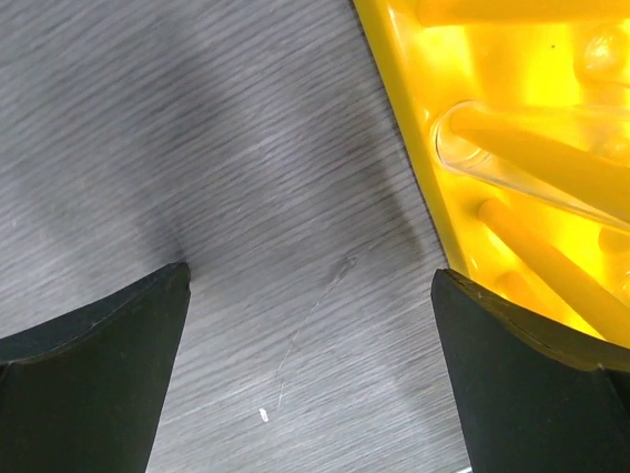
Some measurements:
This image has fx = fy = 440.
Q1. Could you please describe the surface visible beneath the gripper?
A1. Grey surface with fine streaks

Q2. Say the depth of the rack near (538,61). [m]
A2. 0.124 meters

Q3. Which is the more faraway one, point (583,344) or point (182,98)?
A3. Point (182,98)

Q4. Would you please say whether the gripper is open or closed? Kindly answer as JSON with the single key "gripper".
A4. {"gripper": "open"}

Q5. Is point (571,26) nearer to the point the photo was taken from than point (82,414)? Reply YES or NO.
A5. NO

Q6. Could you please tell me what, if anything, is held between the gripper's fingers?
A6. Nothing

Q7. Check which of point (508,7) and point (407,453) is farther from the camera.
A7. Point (407,453)

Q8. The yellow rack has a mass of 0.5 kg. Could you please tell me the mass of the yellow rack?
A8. 0.5 kg

